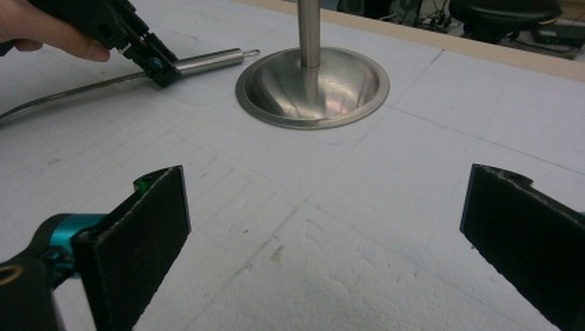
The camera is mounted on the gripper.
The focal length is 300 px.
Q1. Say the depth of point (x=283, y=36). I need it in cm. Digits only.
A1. 37.4

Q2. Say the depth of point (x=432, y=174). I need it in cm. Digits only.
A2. 20.2

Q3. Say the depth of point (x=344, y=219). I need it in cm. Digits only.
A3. 18.1

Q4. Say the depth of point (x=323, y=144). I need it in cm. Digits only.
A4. 23.1

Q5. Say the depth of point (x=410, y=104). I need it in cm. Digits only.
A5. 26.0

